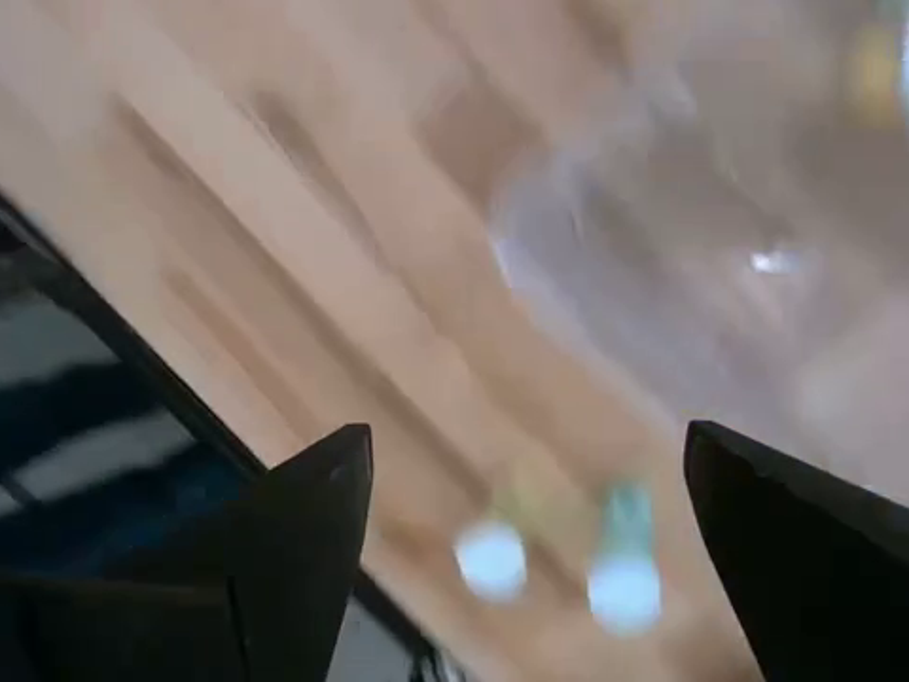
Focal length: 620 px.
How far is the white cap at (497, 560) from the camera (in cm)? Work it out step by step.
True size ≈ 2.7 cm
Edge pixels: (461, 573), (524, 552)
Size in the image = √((524 - 461)² + (573 - 552)²) = 66 px
Distance = focal length × true size / size in the image = 620 × 2.7 / 66 = 25.4 cm
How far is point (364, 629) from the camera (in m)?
0.350
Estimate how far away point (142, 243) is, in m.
0.310
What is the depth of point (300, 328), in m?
0.300
